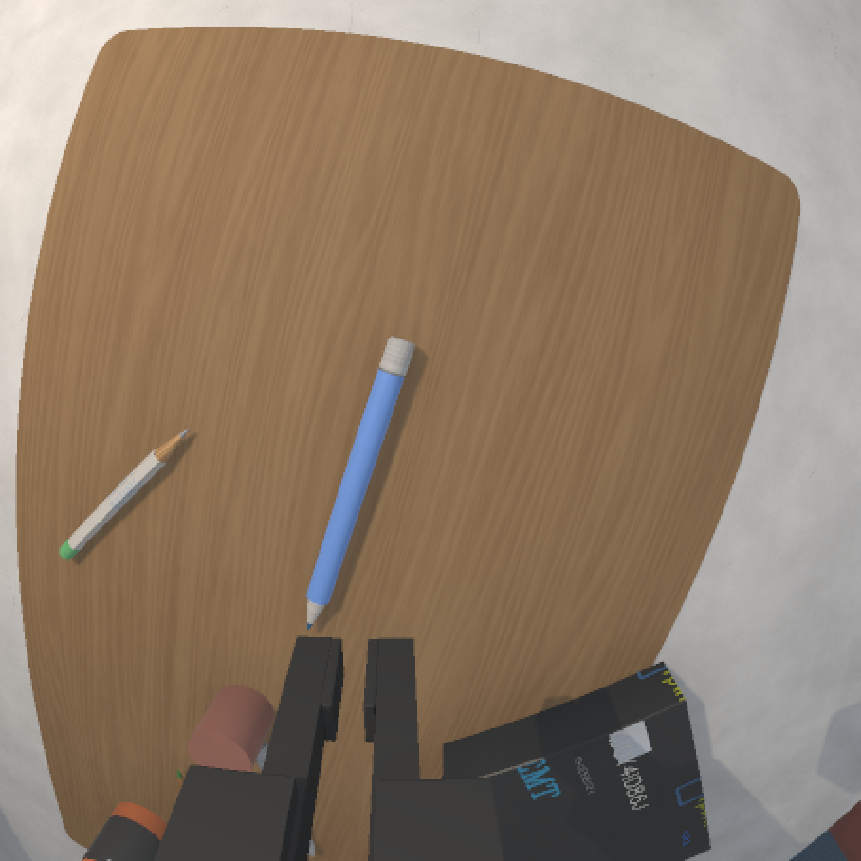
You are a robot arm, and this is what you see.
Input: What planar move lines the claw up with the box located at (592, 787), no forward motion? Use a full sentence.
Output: The in-plane displacement between the gripper axis and the box located at (592, 787) amounts to 10.6 cm right and 13.7 cm down.
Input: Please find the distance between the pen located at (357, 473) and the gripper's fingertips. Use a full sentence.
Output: The distance separating the pen located at (357, 473) from the fingertips is 9.8 cm.
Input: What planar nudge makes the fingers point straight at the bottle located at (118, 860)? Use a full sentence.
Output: Centering the claw on the bottle located at (118, 860) means moving it 17.4 cm left and 24.5 cm down.
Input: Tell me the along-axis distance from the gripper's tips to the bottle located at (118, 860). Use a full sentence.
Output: Along the gripper's pointing direction, the bottle located at (118, 860) lies ahead of the fingertips by 4.9 cm.
